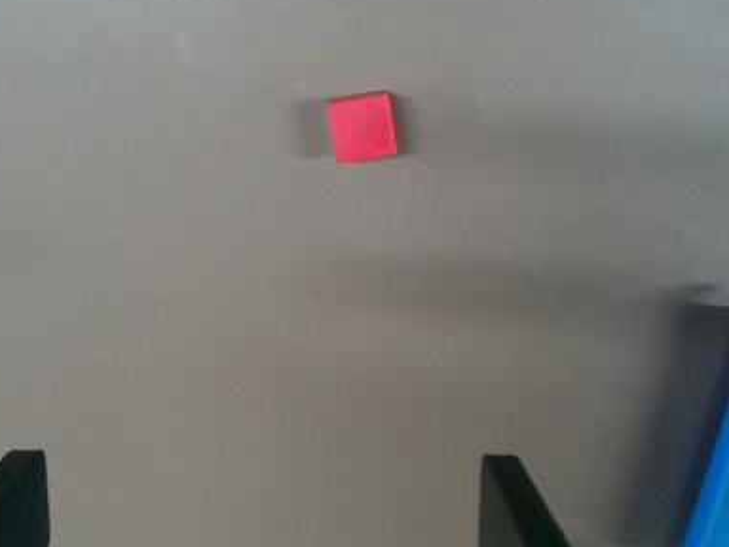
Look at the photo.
Tell me how far into the scene the surface at column 61, row 490 sits, measured from the camera. Tell me briefly.

Roughly 51.4cm.

the camera and the surface at column 672, row 213 more than 20cm apart?

yes

Distance from the surface at column 583, row 16 to the surface at column 672, row 213? Tell me briefly.

That's roughly 13.4cm.

At what distance from the camera does the surface at column 16, row 225 appear? Tell me briefly.

Looks like 45.7cm.

